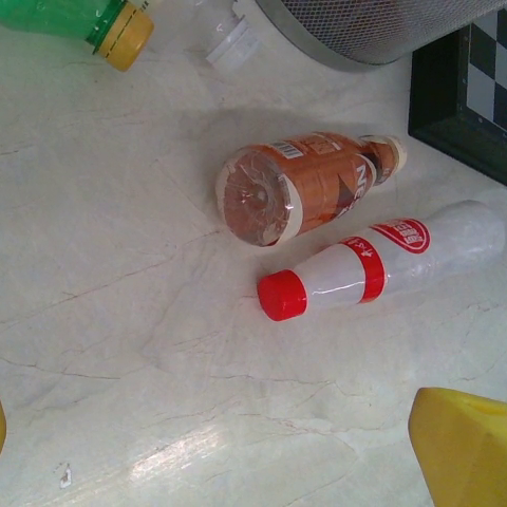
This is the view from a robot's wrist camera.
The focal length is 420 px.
**If the orange-brown bottle @ x=280, y=189 is nudged a bit to the right in the camera view, does the horizontal gap between it and the green bottle @ x=118, y=31 shrink?**
no

**Suppose the picture is rotated 270 degrees clockwise. Is the green bottle @ x=118, y=31 then in the top or bottom half?**
bottom

